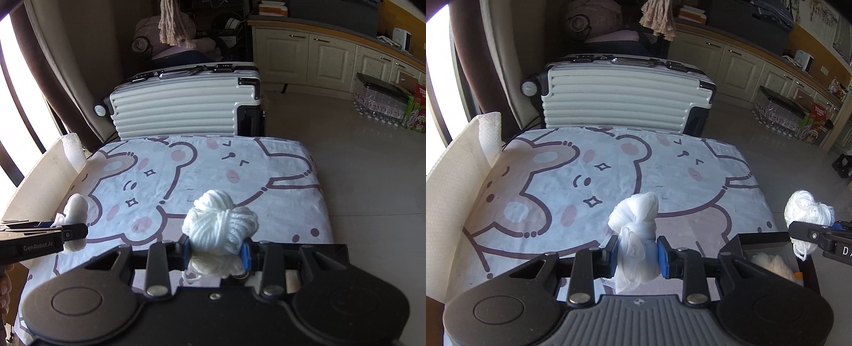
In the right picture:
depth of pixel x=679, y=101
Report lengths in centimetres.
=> approx. 49.1 centimetres
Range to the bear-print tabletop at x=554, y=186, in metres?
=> approx. 0.394 metres
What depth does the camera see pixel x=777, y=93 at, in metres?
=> approx. 1.113 metres
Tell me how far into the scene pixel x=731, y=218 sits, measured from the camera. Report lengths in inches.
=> approx. 15.2 inches
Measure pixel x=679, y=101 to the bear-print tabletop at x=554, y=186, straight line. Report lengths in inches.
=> approx. 15.3 inches
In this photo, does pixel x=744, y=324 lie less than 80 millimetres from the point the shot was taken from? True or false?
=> true
